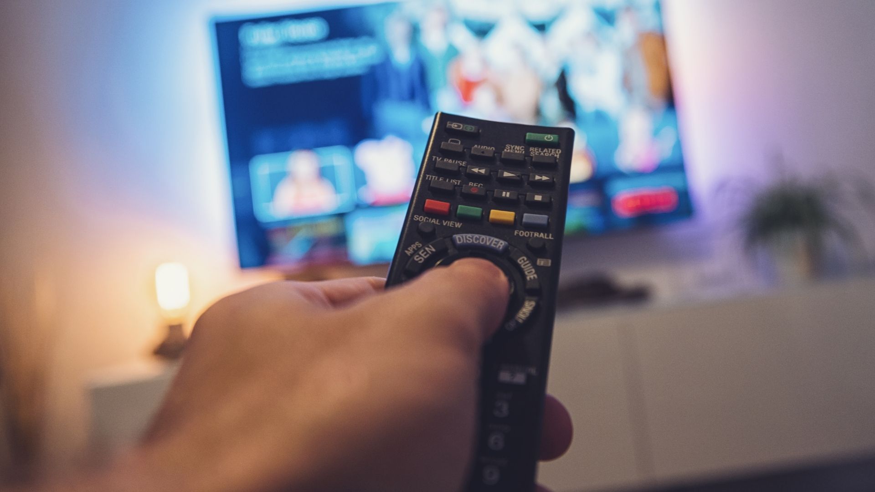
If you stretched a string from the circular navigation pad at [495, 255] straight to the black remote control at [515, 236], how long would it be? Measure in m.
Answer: 0.012 meters
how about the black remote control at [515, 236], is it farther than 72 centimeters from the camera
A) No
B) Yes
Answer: A
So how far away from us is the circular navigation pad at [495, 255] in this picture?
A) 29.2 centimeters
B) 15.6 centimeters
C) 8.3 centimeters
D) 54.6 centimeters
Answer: A
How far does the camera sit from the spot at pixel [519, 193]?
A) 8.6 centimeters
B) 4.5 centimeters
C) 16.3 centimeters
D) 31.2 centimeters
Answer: D
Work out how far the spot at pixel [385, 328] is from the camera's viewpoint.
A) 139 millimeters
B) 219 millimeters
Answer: B
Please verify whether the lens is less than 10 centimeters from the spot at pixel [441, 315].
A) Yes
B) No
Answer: B
